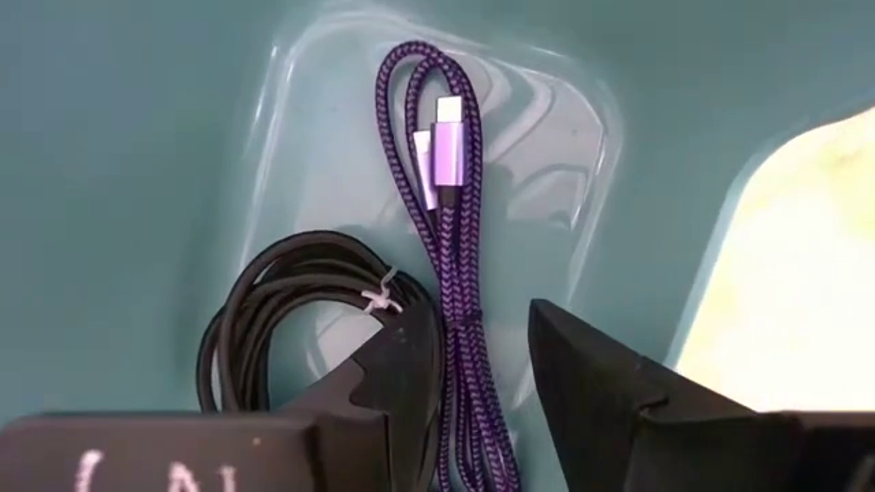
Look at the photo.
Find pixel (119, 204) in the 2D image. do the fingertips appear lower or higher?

lower

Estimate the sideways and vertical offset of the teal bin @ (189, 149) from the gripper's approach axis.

left 90 millimeters; up 38 millimeters

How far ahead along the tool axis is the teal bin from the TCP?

~44 millimeters

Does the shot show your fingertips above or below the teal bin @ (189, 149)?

below

